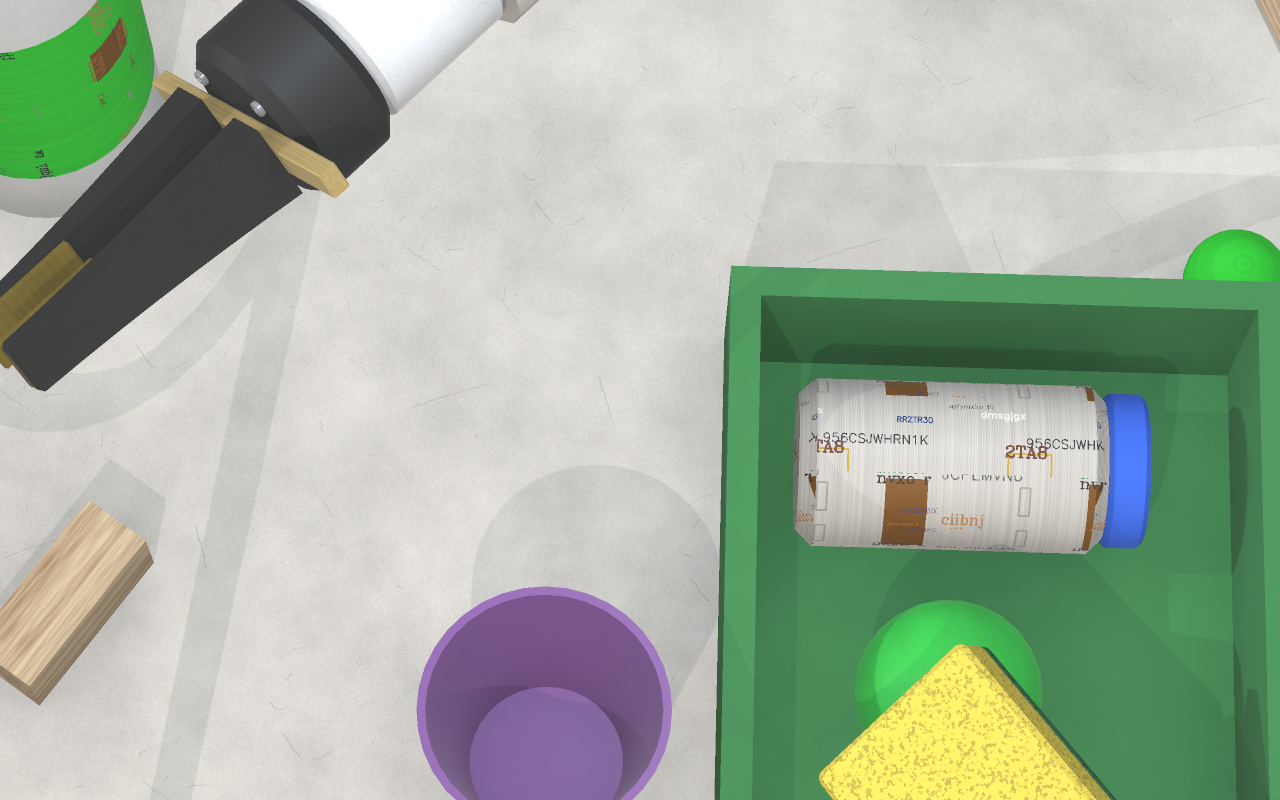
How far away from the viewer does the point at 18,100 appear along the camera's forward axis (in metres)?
1.410

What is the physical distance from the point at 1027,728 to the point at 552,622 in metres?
0.175

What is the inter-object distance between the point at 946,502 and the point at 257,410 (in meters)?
0.263

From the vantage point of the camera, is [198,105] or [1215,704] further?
[1215,704]

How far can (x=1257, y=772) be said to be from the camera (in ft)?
4.604

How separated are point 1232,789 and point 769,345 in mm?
234

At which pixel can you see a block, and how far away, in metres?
(68, 600), 1.441 metres

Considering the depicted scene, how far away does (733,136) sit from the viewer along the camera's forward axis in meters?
1.532

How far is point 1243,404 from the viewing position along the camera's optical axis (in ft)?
4.790

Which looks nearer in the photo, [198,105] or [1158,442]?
[198,105]

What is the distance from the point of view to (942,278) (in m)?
1.435

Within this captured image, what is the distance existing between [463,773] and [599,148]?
25.5 centimetres

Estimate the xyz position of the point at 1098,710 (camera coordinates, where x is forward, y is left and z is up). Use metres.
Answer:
(1.459, -0.167, -0.113)

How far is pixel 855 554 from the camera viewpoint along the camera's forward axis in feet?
4.844

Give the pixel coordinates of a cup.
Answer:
(544, 701)

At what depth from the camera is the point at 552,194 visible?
152.4 cm

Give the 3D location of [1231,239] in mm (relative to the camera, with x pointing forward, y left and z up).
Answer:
(1483, -219, 60)

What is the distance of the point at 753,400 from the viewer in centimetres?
141.9

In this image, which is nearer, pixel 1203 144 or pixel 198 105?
pixel 198 105
